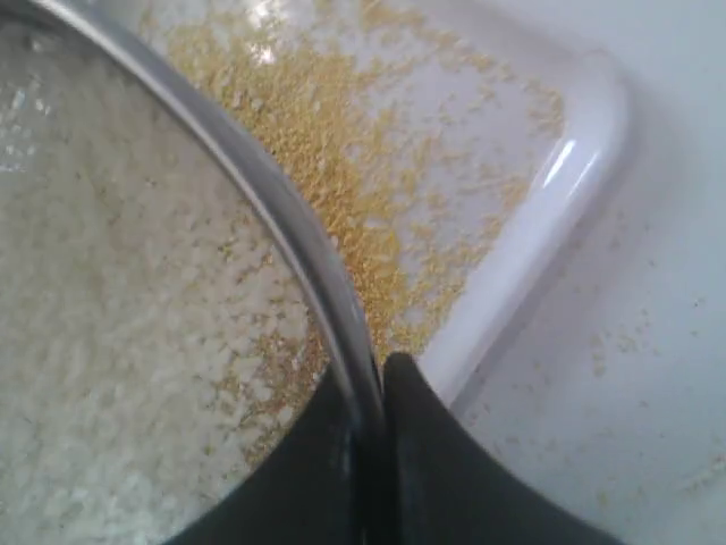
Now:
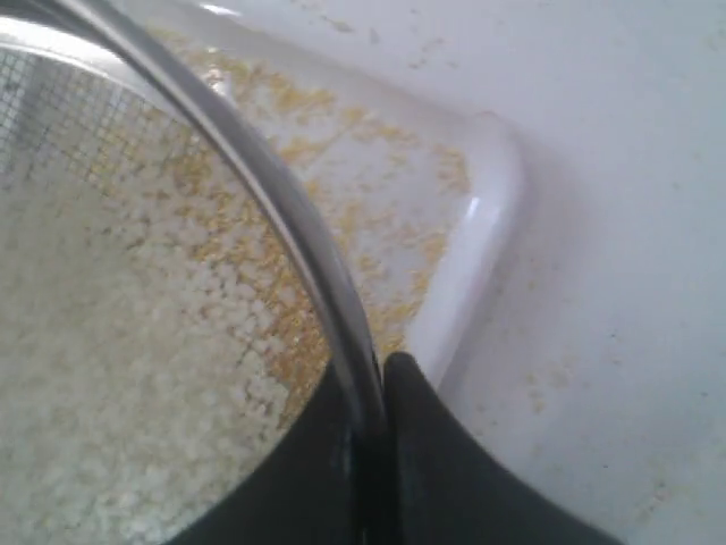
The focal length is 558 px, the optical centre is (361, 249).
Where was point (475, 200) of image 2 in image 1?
[569, 145]
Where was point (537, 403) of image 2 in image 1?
[599, 367]
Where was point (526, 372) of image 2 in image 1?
[593, 334]
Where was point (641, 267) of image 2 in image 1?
out of view
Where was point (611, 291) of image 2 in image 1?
[701, 259]
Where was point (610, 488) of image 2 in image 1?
[663, 460]
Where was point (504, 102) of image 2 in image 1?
[616, 39]
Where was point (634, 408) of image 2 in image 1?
[703, 383]
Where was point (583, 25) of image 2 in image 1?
out of view
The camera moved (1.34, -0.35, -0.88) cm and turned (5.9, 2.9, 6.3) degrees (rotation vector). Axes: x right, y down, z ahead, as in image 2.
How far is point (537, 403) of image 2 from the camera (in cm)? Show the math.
Same point in image 1: (599, 367)
Lens distortion: small
Corrected for the turn = (599, 367) rotated by (-5.9, -2.9, -6.3) degrees = (586, 400)
Shift in x = 586 - 537 = 49 px
Pixels from centre = 586 - 361 = 225 px
Depth = (focal length * move right - pixels from centre * move ahead) / shift = (558 * 1.34 - 225 * (-0.88)) / 49 = (747.72 - (-198)) / 49 = 945.72 / 49 = 19.3 cm
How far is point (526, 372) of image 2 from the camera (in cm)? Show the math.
Same point in image 1: (593, 334)
Lens distortion: small
Corrected for the turn = (593, 334) rotated by (-5.9, -2.9, -6.3) degrees = (576, 367)
Shift in x = 576 - 526 = 50 px
Pixels from centre = 576 - 361 = 215 px
Depth = (focal length * move right - pixels from centre * move ahead) / shift = (558 * 1.34 - 215 * (-0.88)) / 50 = (747.72 - (-189.2)) / 50 = 936.92 / 50 = 18.7 cm
